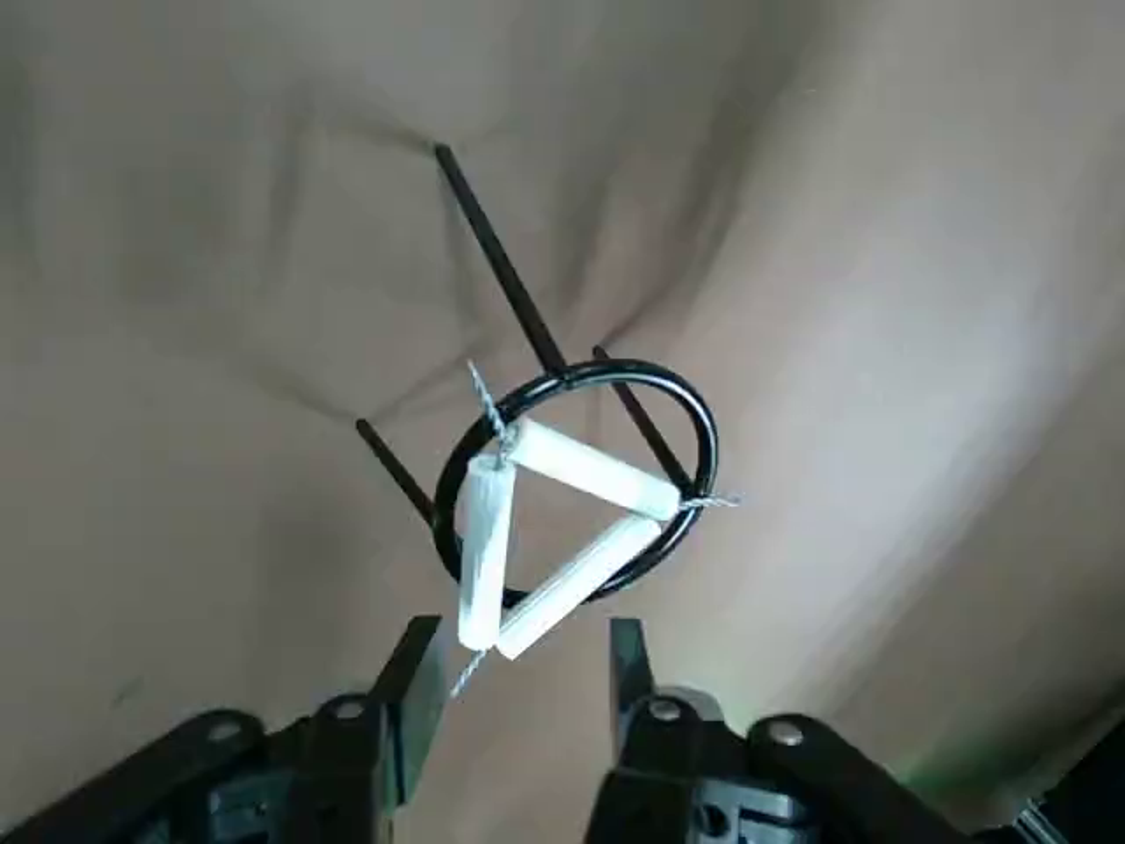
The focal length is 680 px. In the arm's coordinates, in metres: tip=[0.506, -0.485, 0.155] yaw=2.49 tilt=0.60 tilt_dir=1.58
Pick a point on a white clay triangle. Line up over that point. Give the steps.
White clay triangle: at (589, 588)
Where the gripper would land: (505, 597)
Error right in the picture ≈ 0.024 m
Error up in the picture ≈ -0.009 m
Picture right, in the arm's axes = (cos(yaw), sin(yaw)) = (cos(2.49), sin(2.49)) = (-0.795, 0.606)
Picture up, in the arm's axes = (-sin(yaw), cos(yaw)) = (-0.606, -0.795)
Move = error right × picture right + error up × picture up = 0.024 × (-0.795, 0.606) + (-0.009) × (-0.606, -0.795) = (-0.014, 0.022) m
New position = tip + move = (0.506, -0.485) + (-0.014, 0.022) = (0.492, -0.463) m
Distance to move = √((-0.014)² + 0.022²) = 0.026 m
Lined up before moving (within 0.02 m)? 0.026 ≥ 0.02, so no
